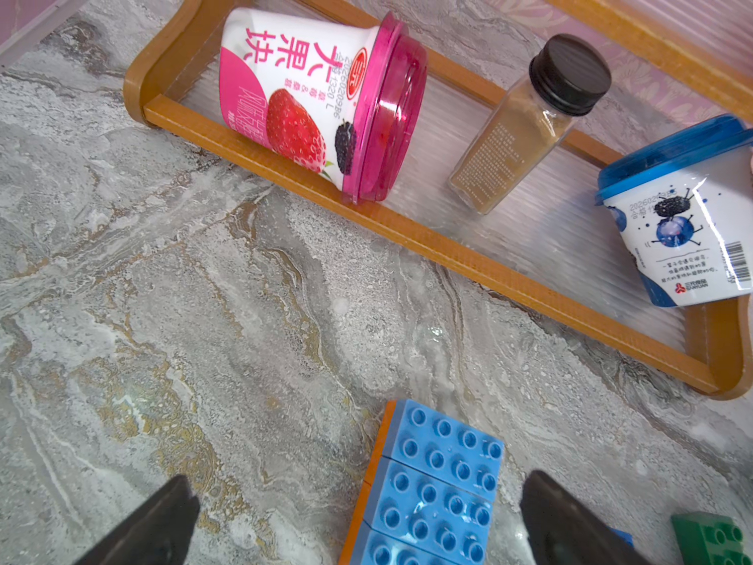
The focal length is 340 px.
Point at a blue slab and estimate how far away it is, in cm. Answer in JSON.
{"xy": [419, 510], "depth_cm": 17.6}
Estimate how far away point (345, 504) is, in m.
0.204
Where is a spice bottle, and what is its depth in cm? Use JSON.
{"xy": [566, 80], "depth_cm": 17.8}
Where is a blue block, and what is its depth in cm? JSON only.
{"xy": [432, 443], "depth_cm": 18.8}
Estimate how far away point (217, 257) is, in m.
0.230
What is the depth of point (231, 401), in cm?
20.6
